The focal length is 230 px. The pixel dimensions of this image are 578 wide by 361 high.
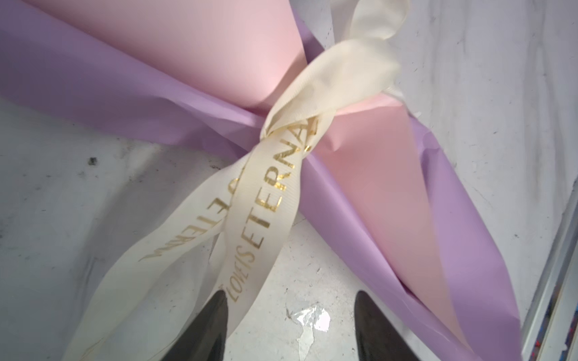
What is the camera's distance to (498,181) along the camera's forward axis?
0.22 metres

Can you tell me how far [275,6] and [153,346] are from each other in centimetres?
20.1

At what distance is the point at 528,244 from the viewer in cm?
21.7

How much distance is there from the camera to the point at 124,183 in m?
0.17

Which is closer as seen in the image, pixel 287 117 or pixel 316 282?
pixel 287 117

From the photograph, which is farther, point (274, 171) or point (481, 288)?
point (481, 288)

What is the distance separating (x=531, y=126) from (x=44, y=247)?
1.438 ft

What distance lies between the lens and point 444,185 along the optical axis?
145 millimetres

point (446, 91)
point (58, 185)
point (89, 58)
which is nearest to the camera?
point (89, 58)

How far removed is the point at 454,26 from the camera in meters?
0.24

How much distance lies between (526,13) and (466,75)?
0.13 meters

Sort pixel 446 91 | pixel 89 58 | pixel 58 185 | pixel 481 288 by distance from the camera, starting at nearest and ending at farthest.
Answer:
pixel 89 58 → pixel 481 288 → pixel 58 185 → pixel 446 91

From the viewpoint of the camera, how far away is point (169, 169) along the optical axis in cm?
17.1

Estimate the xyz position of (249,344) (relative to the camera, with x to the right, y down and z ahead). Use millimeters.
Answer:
(-28, 109, 165)

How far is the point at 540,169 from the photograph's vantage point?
23.1 centimetres

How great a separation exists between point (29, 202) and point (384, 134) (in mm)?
226

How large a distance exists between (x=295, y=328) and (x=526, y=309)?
218 millimetres

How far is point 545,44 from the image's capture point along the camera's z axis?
0.26m

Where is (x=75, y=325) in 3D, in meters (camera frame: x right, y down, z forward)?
(-0.136, 0.087, 0.150)

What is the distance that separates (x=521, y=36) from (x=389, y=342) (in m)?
0.36

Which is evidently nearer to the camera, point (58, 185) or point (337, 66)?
point (337, 66)

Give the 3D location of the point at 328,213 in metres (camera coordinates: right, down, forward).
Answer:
(0.020, 0.016, 0.118)

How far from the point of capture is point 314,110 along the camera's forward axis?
0.307 feet
